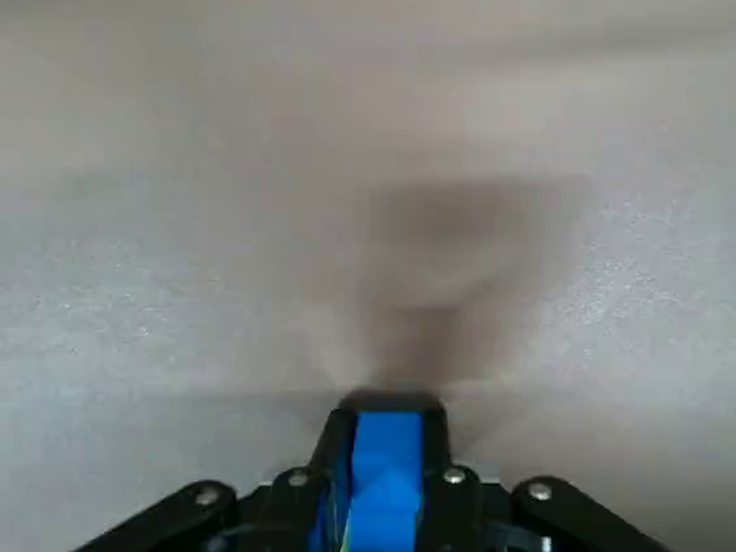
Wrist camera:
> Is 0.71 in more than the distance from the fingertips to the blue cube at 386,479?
No.
